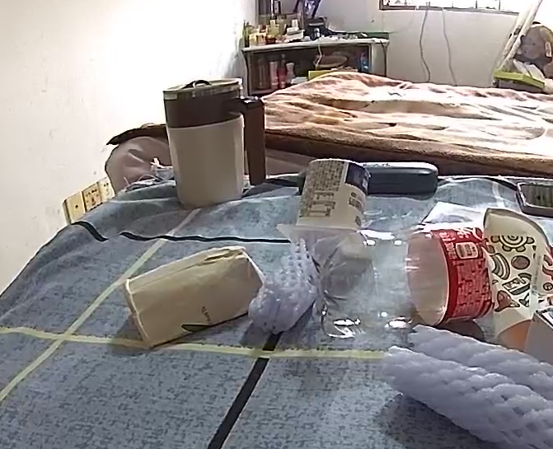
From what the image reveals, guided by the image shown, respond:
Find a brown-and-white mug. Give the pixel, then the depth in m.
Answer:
(206, 142), 0.525 m

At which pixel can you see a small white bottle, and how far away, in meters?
(329, 191), 0.356 meters

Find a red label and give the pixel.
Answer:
(459, 278)

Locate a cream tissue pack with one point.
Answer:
(193, 293)

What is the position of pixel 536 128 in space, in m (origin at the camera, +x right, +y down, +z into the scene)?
(0.622, -0.272, 1.149)

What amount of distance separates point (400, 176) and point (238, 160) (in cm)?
16.9

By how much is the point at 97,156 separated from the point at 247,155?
1.38m

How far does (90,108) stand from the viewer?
5.528 feet

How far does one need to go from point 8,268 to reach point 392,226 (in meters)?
1.32

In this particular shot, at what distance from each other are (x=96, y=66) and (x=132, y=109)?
265 mm

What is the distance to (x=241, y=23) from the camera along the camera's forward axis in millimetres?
2676

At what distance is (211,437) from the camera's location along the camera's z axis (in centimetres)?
22.4

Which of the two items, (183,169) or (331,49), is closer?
(183,169)

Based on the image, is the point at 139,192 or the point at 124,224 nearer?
the point at 124,224

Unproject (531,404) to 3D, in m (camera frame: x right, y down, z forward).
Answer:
(0.095, 0.066, 0.165)

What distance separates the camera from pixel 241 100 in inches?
20.28

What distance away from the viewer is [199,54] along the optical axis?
233.2 centimetres

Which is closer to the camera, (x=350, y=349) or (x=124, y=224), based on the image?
(x=350, y=349)

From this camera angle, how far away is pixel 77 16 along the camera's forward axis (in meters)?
1.55

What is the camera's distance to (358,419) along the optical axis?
220 mm

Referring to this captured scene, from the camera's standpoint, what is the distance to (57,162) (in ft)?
5.12
